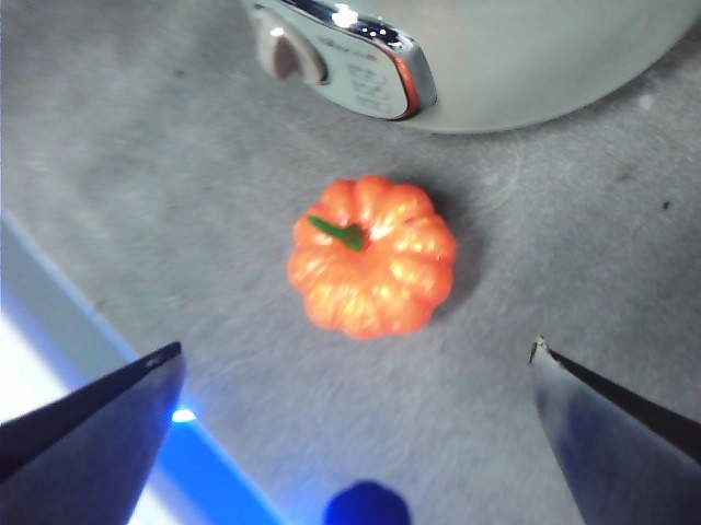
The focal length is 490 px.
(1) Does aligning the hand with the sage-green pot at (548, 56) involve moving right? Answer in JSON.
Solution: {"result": true}
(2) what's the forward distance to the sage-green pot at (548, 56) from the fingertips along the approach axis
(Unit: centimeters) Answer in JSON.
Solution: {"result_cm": 8.7}
